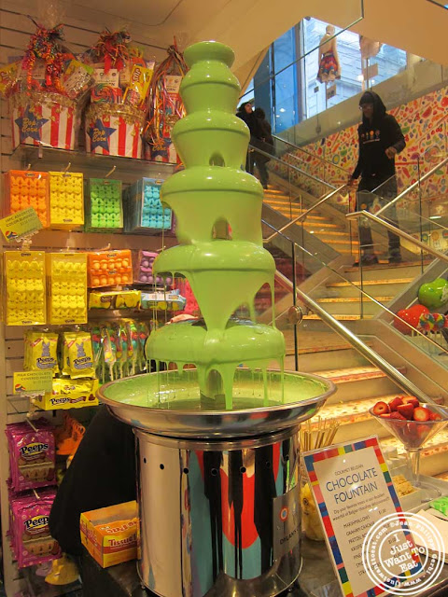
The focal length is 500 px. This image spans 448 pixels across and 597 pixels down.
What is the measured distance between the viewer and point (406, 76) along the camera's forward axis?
8969mm

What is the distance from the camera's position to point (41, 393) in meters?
2.48

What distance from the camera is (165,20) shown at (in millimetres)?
3102

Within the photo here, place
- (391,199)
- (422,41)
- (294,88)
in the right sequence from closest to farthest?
1. (422,41)
2. (391,199)
3. (294,88)

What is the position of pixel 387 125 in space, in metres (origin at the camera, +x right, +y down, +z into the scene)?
(2.08, -2.20, 6.32)

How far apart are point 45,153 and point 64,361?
44.2 inches

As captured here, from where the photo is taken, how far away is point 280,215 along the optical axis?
20.8 feet

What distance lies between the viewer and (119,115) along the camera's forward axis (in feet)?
8.75

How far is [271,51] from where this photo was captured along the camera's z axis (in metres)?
9.54

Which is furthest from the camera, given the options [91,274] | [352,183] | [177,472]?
[352,183]

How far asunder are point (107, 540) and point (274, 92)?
11652 millimetres

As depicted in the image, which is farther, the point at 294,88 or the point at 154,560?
the point at 294,88

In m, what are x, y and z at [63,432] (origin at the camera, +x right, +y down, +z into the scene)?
(-0.88, 0.74, 2.75)

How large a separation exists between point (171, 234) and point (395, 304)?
2.63m

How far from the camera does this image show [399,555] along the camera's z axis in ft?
3.42

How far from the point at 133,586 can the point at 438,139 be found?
8.98m

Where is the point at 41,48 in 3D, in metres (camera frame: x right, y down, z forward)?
(-0.91, -1.25, 2.48)

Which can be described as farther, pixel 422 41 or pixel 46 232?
pixel 422 41

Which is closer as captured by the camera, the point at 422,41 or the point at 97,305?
the point at 97,305

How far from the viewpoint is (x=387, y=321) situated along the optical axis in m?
4.17

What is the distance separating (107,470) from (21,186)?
1.53 metres

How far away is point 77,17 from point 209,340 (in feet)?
8.97

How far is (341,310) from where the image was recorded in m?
4.59
